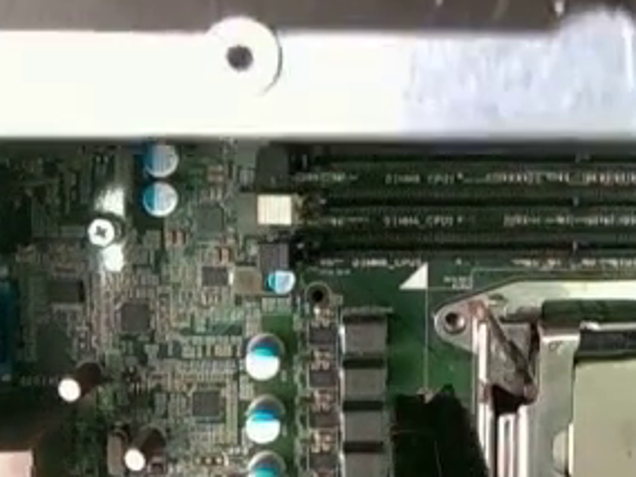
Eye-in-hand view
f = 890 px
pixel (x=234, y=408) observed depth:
221 mm
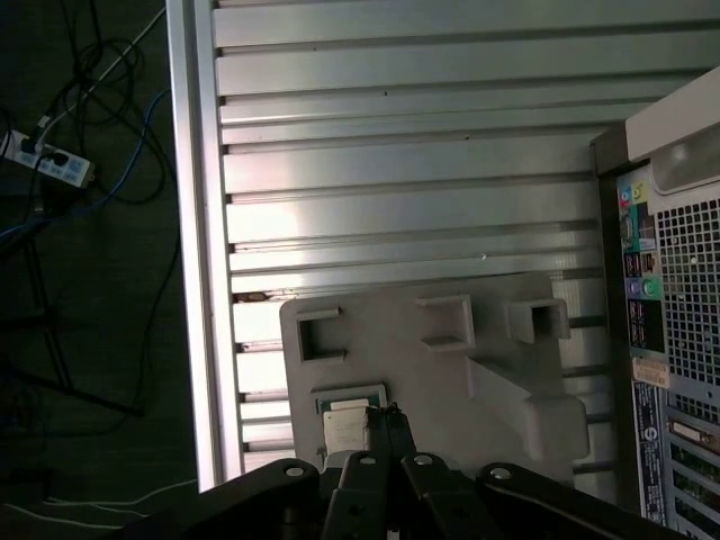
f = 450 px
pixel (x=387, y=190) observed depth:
361 mm
